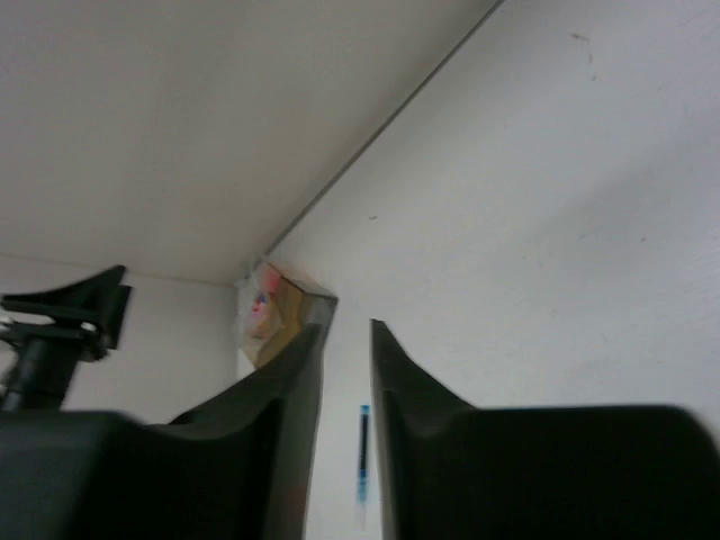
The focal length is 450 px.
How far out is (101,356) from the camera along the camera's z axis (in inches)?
20.18

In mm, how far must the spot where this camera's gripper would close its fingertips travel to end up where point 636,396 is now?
261

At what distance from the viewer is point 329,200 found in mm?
741

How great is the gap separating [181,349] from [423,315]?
65.5cm

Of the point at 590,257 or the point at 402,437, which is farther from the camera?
the point at 590,257

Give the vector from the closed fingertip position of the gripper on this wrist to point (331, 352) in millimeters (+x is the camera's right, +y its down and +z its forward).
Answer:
(-40, 97, 500)

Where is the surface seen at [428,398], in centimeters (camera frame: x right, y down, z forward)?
(1.2, 2.3, 8.2)

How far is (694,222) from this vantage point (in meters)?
0.30

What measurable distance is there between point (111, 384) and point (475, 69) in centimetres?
83.1

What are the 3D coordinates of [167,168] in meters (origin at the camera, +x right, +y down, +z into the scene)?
(-0.307, -0.166, 0.697)

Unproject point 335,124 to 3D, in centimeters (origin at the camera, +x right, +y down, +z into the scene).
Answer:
(-3.9, -22.0, 65.5)

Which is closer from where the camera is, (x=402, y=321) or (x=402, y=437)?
(x=402, y=437)

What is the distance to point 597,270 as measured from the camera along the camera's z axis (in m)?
0.34

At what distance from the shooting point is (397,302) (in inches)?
21.37

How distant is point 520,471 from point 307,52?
0.59 m

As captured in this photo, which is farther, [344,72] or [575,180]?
[344,72]

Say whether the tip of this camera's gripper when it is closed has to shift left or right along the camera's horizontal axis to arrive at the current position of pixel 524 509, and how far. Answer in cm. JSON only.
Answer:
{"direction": "right", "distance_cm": 1.6}

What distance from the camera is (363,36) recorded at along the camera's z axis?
53.5cm

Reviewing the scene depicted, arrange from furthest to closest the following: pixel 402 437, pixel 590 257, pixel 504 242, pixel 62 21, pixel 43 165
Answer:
pixel 43 165
pixel 62 21
pixel 504 242
pixel 590 257
pixel 402 437

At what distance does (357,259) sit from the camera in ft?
2.08

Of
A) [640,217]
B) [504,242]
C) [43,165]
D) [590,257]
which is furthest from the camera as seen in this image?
[43,165]

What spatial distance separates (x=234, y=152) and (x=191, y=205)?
0.16 m

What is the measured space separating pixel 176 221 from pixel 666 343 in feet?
2.53

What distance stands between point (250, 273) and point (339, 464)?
535 mm

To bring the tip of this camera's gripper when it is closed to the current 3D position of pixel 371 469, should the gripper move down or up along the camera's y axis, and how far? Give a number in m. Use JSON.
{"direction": "down", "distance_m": 0.215}

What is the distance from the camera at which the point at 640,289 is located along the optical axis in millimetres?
317

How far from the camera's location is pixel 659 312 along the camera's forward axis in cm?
30.4
